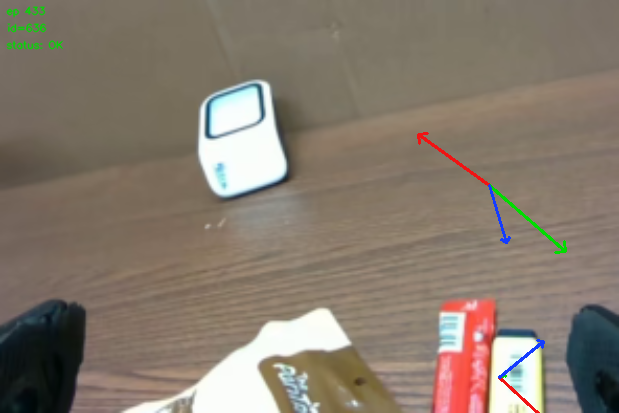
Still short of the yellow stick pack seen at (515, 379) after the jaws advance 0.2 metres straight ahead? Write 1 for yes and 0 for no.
0
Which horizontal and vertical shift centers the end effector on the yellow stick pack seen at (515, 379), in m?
Move 0.09 metres right and 0.15 metres down.
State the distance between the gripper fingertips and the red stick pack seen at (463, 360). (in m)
The fingertips are 0.22 metres from the red stick pack seen at (463, 360).
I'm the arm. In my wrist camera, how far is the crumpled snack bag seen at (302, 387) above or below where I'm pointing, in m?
0.17 metres down relative to the gripper axis.
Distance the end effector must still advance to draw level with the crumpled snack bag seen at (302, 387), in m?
The crumpled snack bag seen at (302, 387) is 0.13 metres ahead.
